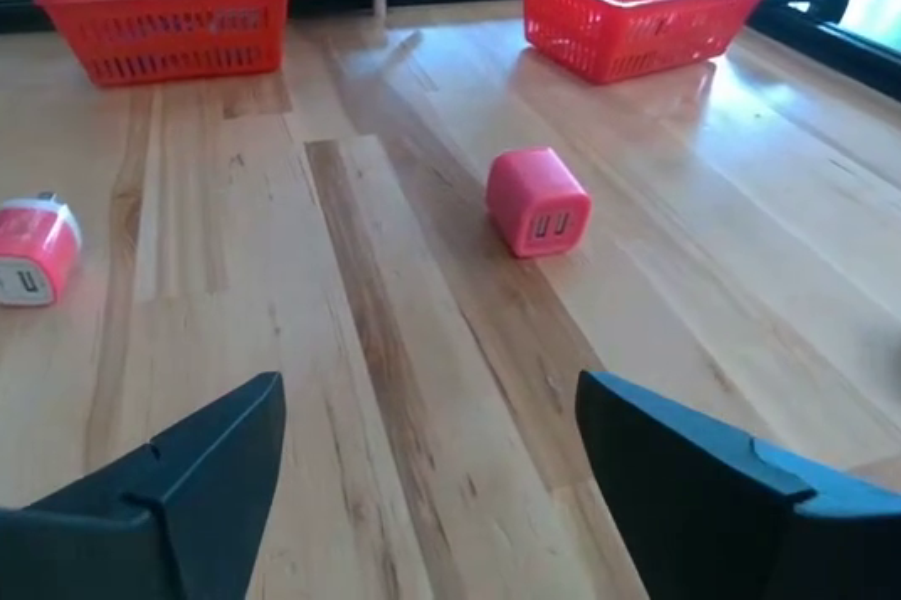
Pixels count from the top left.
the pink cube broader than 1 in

yes

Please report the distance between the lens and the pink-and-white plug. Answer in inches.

8.1

